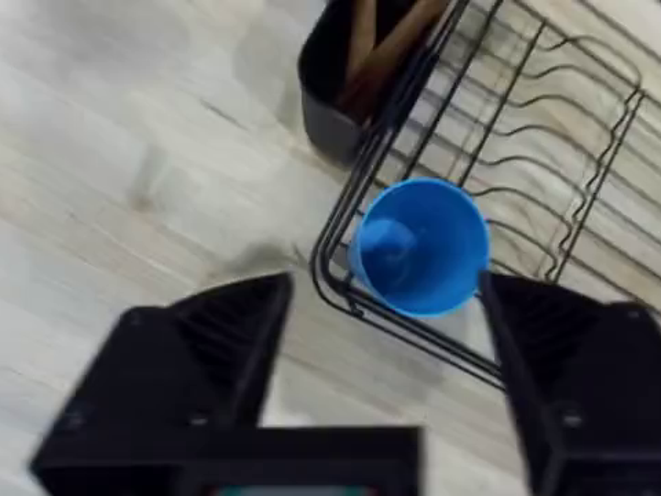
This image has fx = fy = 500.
### How far back from the lens is the spot at (x=305, y=80)? A rough figure will do. Write numbers in words.
Two hundred fifty-nine millimetres.

### dist the light blue cup near (x=417, y=248) to the spot at (x=654, y=152)? A rough figure will do. Write numbers in words.
Two hundred forty-eight millimetres.

### Tell me the distance from the viewpoint to the light blue cup near (x=417, y=248). A rough figure will do. Write numbers in words.
Three hundred eighty millimetres.

### please estimate depth for the spot at (x=493, y=24)
A rough figure will do. Write numbers in words.
Four hundred eight millimetres.

### For this image, determine the depth of the spot at (x=543, y=174). A rough figure will do. Write numbers in words.
Four hundred fourteen millimetres.

### Tell me the distance from the viewpoint to the spot at (x=566, y=205). A rough figure will do. Write numbers in words.
Four hundred seventeen millimetres.

